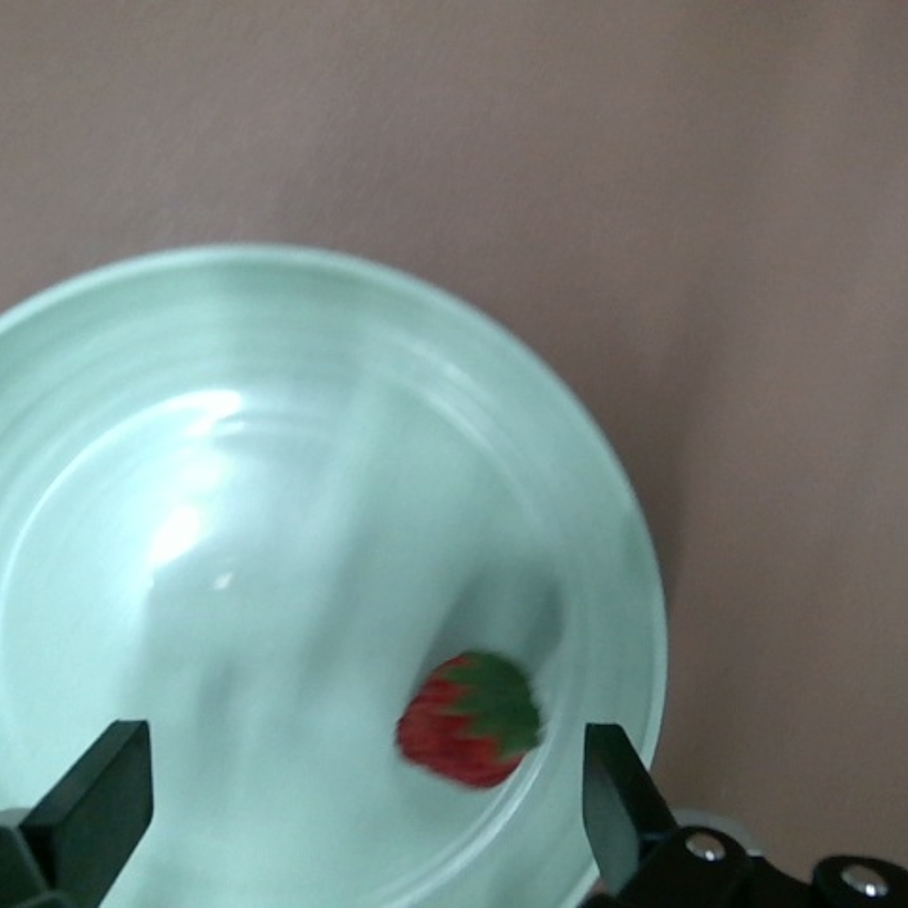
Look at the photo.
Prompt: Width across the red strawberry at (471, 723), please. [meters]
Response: 0.030m

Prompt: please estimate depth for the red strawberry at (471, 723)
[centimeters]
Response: 18.2cm

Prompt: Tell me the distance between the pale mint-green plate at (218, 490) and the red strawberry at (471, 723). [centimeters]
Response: 8.6cm

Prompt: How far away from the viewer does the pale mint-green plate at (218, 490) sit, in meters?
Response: 0.185m

